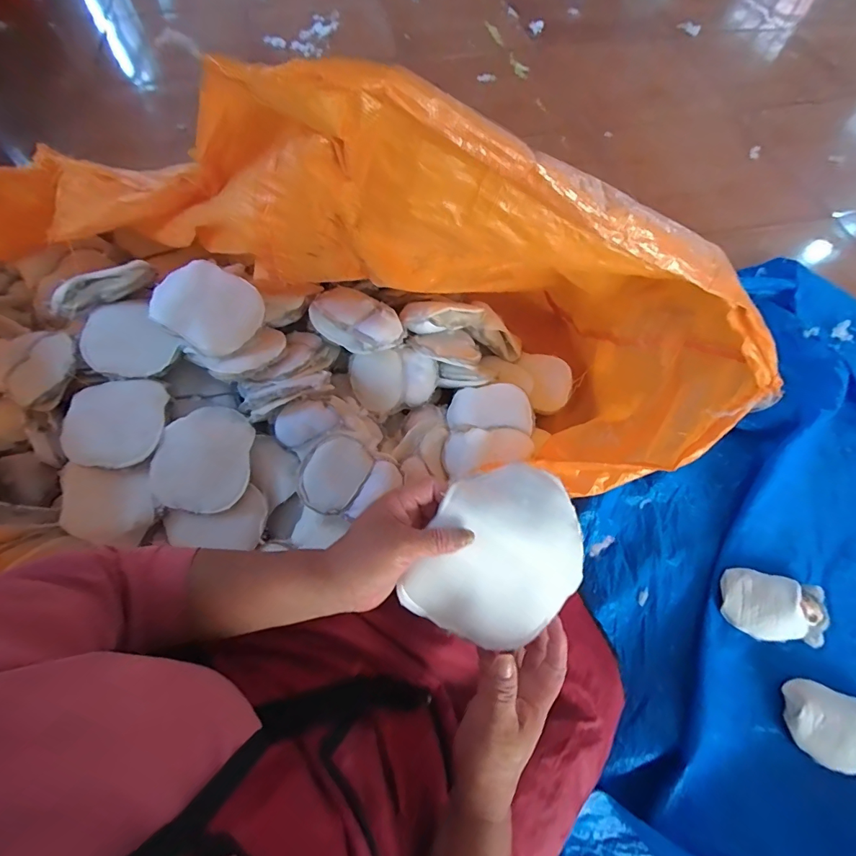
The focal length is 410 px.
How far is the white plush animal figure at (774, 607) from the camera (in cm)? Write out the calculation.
Opposite edges: (720, 597), (829, 621)
True size ≈ 21.6 cm
Size in pixels = √((829 − 720)² + (621 − 597)²) = 112 px
Depth = focal length × true size ÷ size in pixels = 410 × 21.6 ÷ 112 = 79.1 cm
